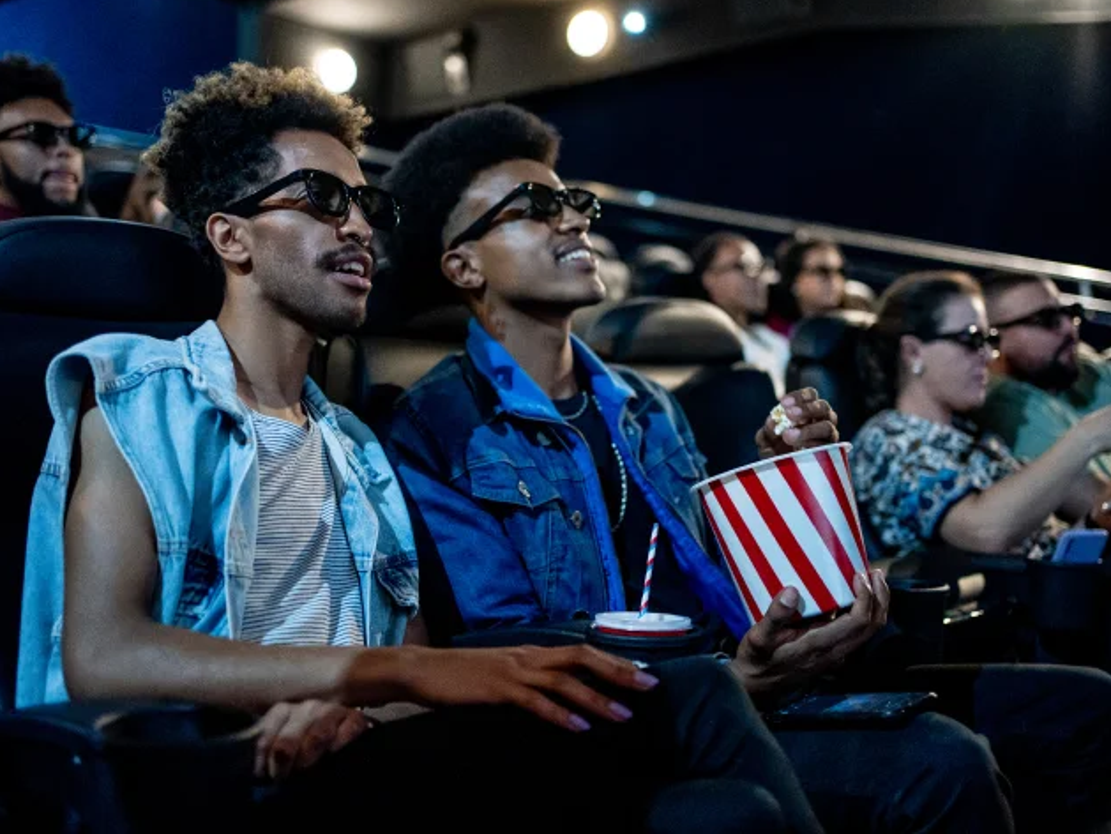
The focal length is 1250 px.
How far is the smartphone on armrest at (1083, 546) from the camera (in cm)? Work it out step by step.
Opposite edges: (1054, 546), (1106, 546)
Actual span ≈ 9.1 cm
Span in pixels = 1106 - 1054 = 52 px
Depth = focal length · actual span / span in pixels = 1250 · 9.1 / 52 = 218.8 cm
